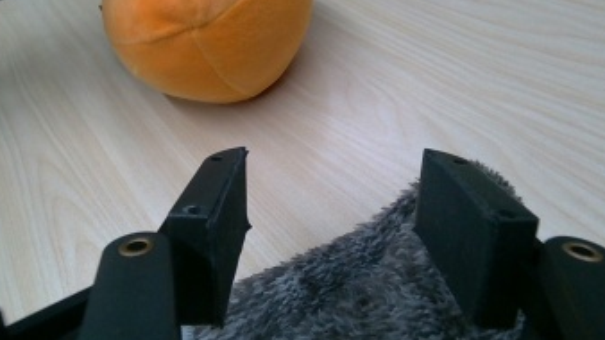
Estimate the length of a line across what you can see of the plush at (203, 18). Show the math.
Real size ≈ 11.6 cm
Edge pixels: (102, 18), (310, 18)
Size in pixels = 310 − 102 = 208 px
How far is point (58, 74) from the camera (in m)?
0.32
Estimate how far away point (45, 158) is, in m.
0.26
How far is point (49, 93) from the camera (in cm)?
30.4
